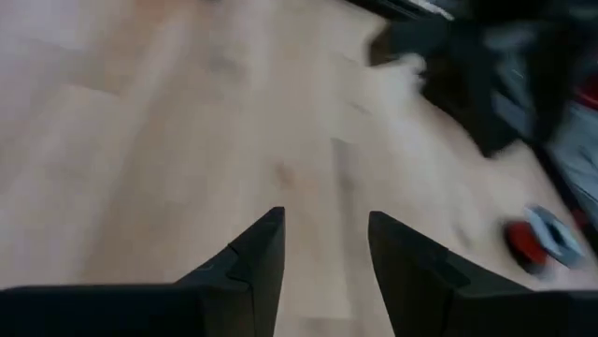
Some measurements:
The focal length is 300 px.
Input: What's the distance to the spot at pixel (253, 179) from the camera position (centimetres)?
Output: 23.7 cm.
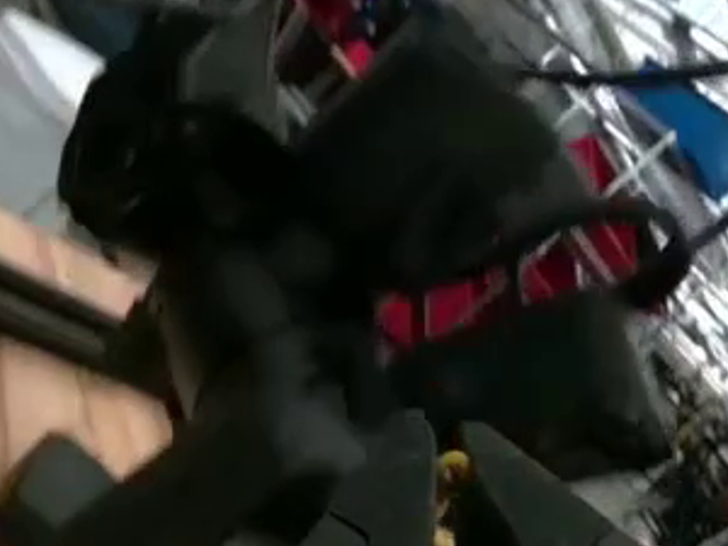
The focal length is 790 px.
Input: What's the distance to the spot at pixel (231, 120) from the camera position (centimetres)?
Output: 23.6 cm.
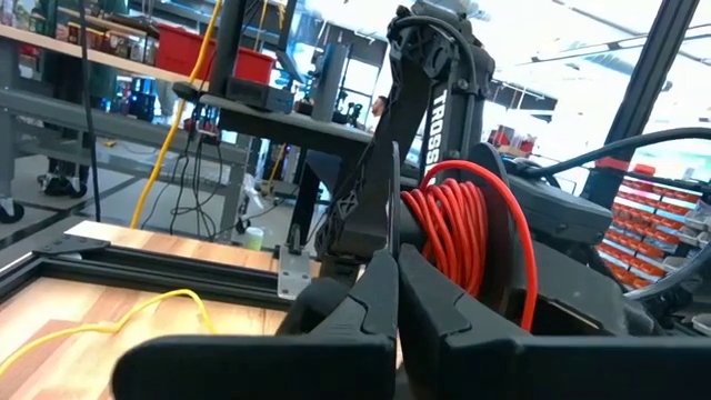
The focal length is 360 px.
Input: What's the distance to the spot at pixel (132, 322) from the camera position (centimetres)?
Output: 39.8 cm.
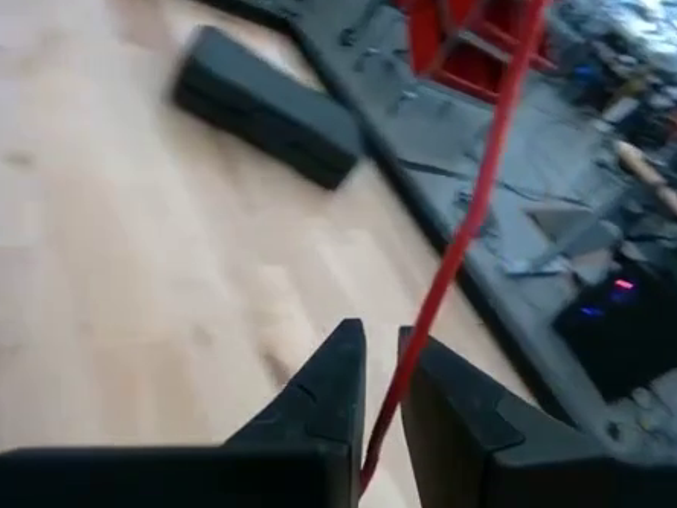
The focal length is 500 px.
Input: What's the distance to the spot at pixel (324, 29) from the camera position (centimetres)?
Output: 313.3 cm.
